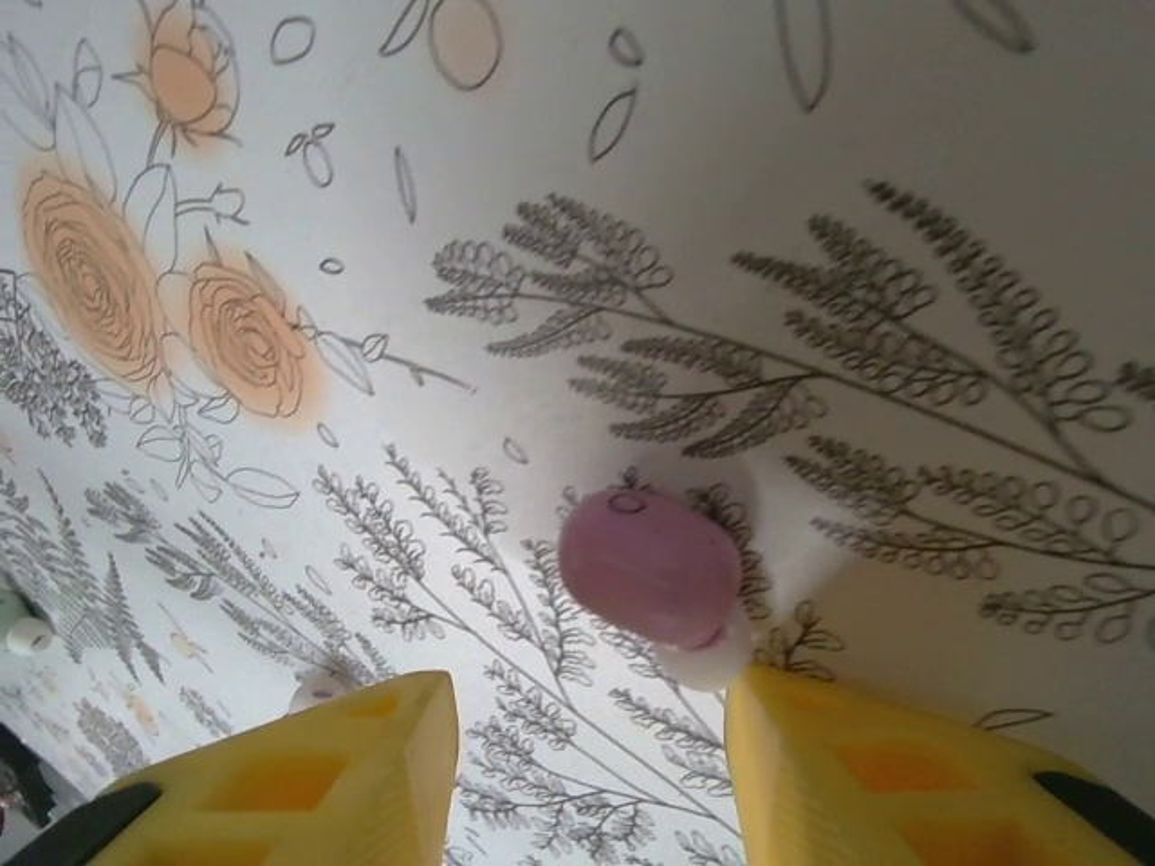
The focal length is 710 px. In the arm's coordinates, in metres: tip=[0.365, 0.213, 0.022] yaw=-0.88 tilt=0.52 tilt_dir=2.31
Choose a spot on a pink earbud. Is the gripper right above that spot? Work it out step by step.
Pink earbud: at (646, 563)
Where the gripper would land: (626, 650)
Error right in the image ≈ 0.007 m
Error up in the image ≈ 0.024 m
Image right, in the arm's axes = (cos(yaw), sin(yaw)) = (cos(-0.88), sin(-0.88)) = (0.637, -0.771)
Image up, in the arm's axes = (-sin(yaw), cos(yaw)) = (0.771, 0.637)
Move = error right × image right + error up × image up = 0.007 × (0.637, -0.771) + 0.024 × (0.771, 0.637) = (0.023, 0.010) m
New position = tip + move = (0.365, 0.213) + (0.023, 0.010) = (0.388, 0.223) m
Distance to move = √(0.023² + 0.010²) = 0.025 m
Lined up (within 0.02 m)? 0.025 ≥ 0.02, so no
